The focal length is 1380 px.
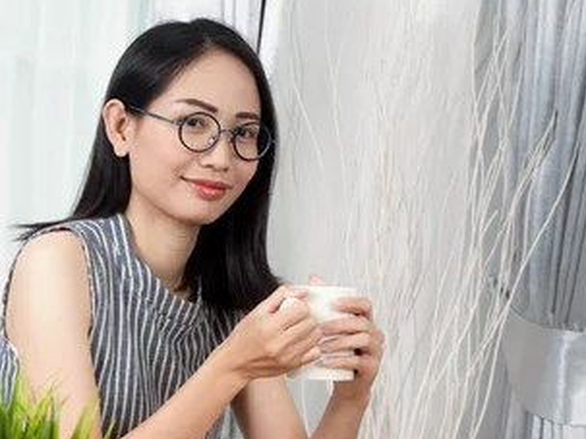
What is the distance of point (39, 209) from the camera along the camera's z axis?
2.84 metres

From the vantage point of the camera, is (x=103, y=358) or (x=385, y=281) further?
(x=385, y=281)

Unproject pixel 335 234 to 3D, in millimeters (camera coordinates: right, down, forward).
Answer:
(95, 35, 3093)

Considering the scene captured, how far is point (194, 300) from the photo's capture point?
6.69 feet

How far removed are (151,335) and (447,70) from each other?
1360 millimetres

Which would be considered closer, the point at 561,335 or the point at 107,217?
the point at 107,217

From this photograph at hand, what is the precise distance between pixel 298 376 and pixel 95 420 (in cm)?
28

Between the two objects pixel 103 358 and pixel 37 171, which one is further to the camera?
pixel 37 171

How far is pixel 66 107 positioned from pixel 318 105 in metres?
0.59

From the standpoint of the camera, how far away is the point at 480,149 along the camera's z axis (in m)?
2.89

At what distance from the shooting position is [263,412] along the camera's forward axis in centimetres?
199

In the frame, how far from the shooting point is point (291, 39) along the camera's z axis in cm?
306

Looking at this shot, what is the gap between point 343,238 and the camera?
3.10 m

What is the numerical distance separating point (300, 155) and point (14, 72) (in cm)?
67

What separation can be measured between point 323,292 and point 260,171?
60 cm

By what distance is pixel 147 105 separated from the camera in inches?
76.1

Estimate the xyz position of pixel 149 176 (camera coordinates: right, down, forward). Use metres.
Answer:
(-0.20, -0.06, 1.91)

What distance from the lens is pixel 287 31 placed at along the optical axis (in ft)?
9.98

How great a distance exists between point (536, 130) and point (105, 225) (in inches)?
50.6

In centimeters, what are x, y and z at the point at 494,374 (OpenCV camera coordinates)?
(45, 35, 311)

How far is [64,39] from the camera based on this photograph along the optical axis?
2836mm
